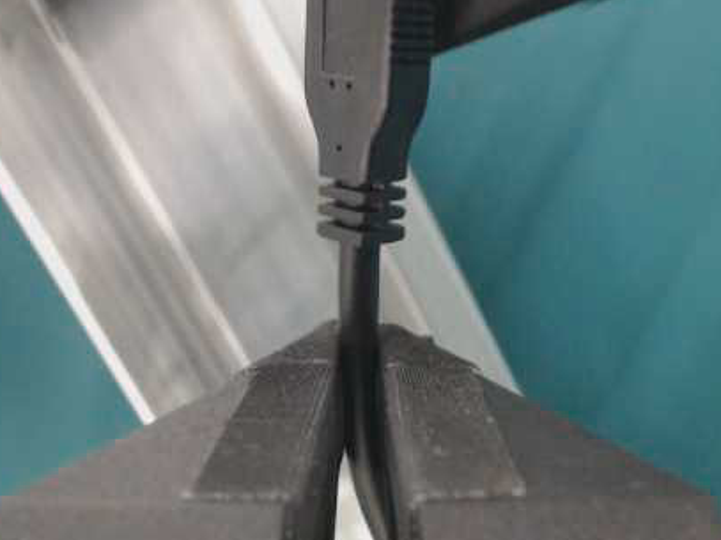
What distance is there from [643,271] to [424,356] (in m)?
0.12

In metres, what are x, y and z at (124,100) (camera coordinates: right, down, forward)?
(-0.038, -0.027, 0.186)

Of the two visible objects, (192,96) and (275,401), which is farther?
(192,96)

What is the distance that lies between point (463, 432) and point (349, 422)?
0.095ft

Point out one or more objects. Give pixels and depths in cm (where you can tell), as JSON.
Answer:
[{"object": "USB cable", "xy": [365, 317]}, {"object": "plug", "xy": [367, 59], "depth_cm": 12.0}, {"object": "silver rail", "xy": [142, 211], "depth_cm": 18.9}]

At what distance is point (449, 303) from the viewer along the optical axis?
0.675 ft

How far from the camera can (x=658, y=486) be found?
91 mm

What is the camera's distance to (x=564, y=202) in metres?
0.23

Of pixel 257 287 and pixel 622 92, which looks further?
pixel 622 92

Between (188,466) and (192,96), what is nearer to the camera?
(188,466)

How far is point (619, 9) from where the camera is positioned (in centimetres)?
23.4

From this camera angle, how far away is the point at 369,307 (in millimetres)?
131

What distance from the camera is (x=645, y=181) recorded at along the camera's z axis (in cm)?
24.0

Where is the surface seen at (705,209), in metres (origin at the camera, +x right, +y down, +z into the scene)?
(0.073, -0.013, 0.245)

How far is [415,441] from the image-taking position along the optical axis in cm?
10.7

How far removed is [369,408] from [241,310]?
66 mm

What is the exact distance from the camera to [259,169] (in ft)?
0.64

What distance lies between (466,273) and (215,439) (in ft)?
0.43
